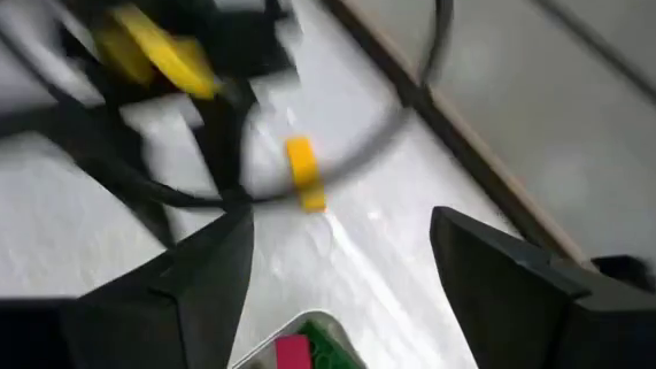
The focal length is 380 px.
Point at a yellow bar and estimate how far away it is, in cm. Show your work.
Position in the image: (303, 171)
Edge pixels: (296, 137), (314, 212)
Span in pixels = sqrt((314 - 296)^2 + (212 - 137)^2) = 77 px
Physical span ≈ 8.4 cm
Distance = focal length * physical span / span in pixels = 380 * 8.4 / 77 = 41.5 cm
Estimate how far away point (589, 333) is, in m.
0.05
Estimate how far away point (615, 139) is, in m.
1.20
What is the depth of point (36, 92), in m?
0.43
